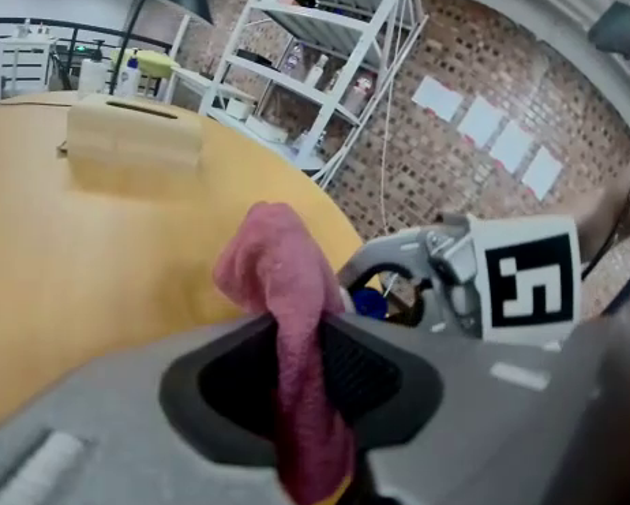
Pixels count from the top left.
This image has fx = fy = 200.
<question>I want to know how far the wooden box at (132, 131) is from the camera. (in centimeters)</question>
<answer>~21 cm.</answer>
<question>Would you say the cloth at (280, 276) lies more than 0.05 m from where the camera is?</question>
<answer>Yes.</answer>
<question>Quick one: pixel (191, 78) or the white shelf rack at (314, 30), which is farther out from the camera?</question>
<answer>Pixel (191, 78).</answer>
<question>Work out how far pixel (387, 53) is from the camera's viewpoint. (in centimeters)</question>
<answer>~83 cm.</answer>
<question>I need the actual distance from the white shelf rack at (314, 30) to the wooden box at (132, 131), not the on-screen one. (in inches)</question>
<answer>~56 in.</answer>
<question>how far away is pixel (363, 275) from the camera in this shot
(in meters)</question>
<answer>~0.16 m.</answer>
